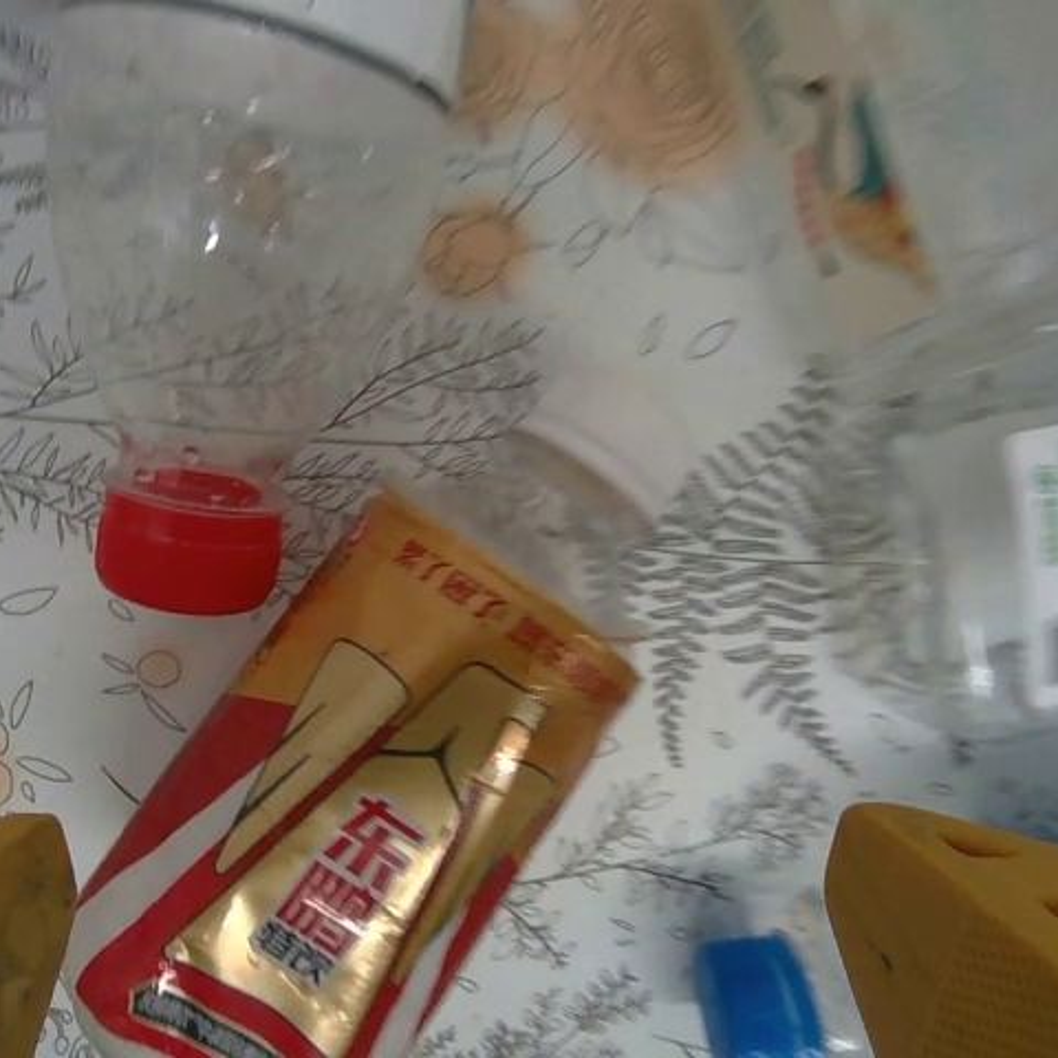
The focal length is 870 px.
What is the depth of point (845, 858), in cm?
9.0
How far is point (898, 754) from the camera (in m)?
0.20
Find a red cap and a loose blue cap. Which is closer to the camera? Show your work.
Red cap: at (190, 543), depth ≈ 14.1 cm
Loose blue cap: at (754, 992), depth ≈ 17.5 cm
Depths: 14.1 < 17.5
Closer: red cap
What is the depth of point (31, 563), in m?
0.17
